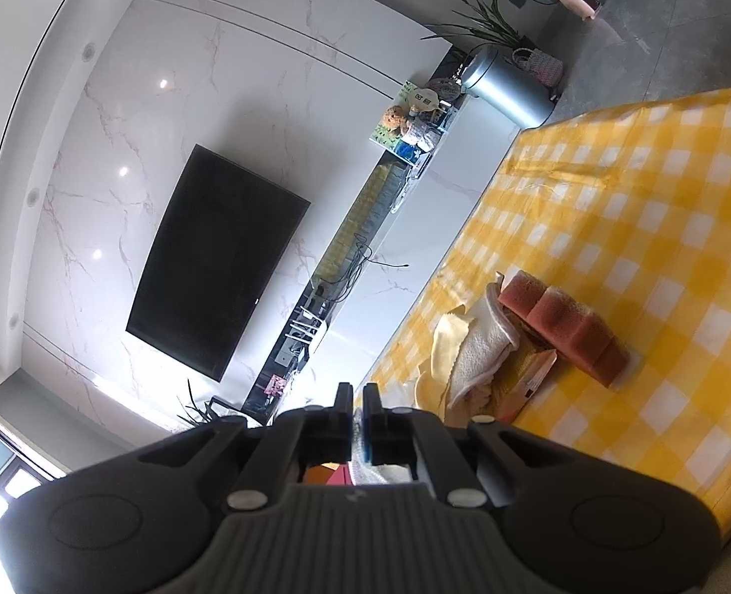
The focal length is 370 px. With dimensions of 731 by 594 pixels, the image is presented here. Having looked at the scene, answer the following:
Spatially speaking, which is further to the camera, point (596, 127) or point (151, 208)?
point (151, 208)

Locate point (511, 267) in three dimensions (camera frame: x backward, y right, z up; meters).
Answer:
(-0.445, 0.182, 0.038)

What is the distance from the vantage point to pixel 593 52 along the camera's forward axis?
46.04 inches

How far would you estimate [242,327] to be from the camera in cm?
198.2

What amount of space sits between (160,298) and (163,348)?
12.60 inches

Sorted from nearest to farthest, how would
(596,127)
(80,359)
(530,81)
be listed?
(596,127)
(530,81)
(80,359)

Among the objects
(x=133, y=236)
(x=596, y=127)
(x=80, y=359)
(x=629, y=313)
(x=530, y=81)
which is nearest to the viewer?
(x=629, y=313)

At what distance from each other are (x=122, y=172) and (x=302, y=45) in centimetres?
122.8

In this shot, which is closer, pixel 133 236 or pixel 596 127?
pixel 596 127

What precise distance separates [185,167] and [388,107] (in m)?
1.09

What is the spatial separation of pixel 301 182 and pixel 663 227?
181.4 cm

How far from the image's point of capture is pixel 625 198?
0.958ft

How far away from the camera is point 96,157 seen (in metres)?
1.68

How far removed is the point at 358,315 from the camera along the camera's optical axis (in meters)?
1.85

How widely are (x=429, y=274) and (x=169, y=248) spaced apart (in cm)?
136.8

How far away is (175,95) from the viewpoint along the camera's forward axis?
1.64m

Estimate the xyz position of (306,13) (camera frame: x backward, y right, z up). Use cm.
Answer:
(-156.5, -30.3, 152.1)

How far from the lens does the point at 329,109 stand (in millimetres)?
1758

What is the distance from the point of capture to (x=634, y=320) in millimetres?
237

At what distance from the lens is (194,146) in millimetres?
1751

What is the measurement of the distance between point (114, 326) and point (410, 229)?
1.92 m

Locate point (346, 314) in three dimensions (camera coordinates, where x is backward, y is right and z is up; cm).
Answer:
(-184.2, -9.2, -8.4)

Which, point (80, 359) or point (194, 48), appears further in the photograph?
point (80, 359)
